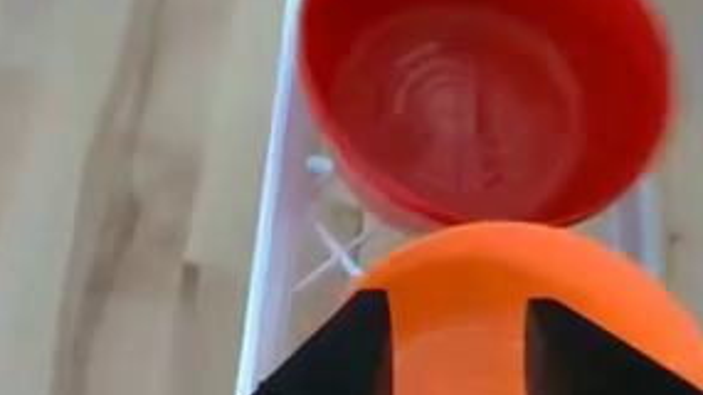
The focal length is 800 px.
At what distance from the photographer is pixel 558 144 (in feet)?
0.92

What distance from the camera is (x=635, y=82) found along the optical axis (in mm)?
259

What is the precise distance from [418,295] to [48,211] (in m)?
0.25

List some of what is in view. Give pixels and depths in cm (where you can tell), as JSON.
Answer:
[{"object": "orange bowl", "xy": [590, 295]}, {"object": "red bowl", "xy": [479, 60], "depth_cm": 29.3}]

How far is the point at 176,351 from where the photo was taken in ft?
1.27

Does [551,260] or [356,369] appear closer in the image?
[356,369]

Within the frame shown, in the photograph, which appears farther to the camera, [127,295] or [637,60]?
[127,295]

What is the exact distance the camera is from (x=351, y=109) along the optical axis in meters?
0.27

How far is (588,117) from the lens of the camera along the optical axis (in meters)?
0.28

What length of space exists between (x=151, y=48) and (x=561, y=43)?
24.7cm

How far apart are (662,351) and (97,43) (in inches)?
13.52

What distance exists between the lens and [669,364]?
0.706 feet

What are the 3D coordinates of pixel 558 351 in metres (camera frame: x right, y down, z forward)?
(0.023, 0.017, 0.087)

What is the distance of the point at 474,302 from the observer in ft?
0.74

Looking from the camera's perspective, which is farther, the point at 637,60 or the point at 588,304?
the point at 637,60

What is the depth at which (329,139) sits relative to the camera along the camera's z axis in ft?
0.74

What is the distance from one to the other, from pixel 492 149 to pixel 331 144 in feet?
0.26

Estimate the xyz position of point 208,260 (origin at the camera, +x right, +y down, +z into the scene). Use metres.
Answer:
(-0.071, 0.032, 0.407)
